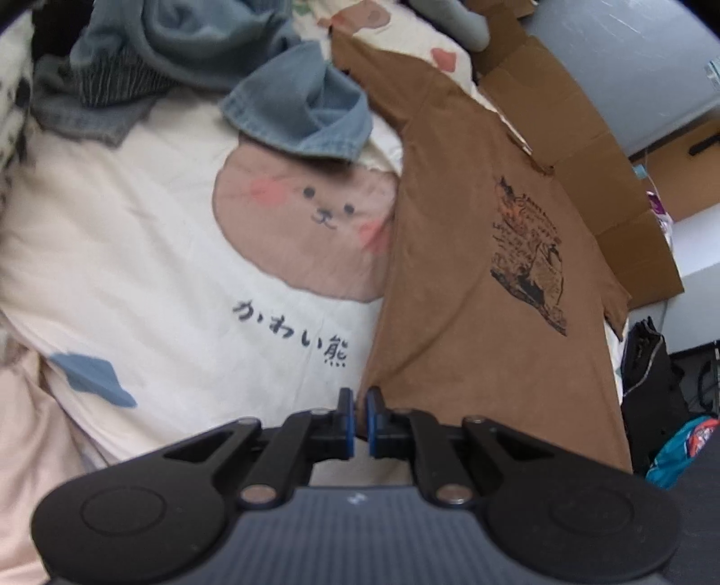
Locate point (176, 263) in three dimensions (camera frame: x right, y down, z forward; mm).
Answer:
(-137, -40, 215)

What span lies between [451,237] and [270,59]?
28.6 cm

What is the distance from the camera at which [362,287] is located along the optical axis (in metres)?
0.30

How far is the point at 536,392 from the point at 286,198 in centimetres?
35.2

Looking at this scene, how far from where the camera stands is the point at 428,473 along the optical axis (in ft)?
0.22

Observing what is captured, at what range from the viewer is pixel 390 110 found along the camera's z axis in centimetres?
36.8

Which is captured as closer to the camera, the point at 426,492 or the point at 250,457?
the point at 426,492

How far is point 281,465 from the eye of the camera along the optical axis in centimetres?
7.0

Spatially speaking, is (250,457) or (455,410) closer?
(250,457)

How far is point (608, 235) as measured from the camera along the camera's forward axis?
0.69m

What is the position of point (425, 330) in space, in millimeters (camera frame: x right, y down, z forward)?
(57, 13, 298)

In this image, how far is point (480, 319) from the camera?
0.35 metres

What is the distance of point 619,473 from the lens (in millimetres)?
54

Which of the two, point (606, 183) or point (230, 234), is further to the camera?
point (606, 183)

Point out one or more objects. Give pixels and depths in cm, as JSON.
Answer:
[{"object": "brown T-shirt", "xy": [472, 270], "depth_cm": 36.6}, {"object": "dark graphic", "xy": [528, 252], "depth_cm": 45.6}, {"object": "flattened cardboard box", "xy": [581, 149], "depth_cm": 61.7}, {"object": "cream duvet", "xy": [134, 252], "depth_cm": 19.9}]

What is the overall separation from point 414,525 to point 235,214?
0.26 meters

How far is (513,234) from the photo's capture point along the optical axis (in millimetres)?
444

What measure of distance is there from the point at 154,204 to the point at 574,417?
21.63 inches
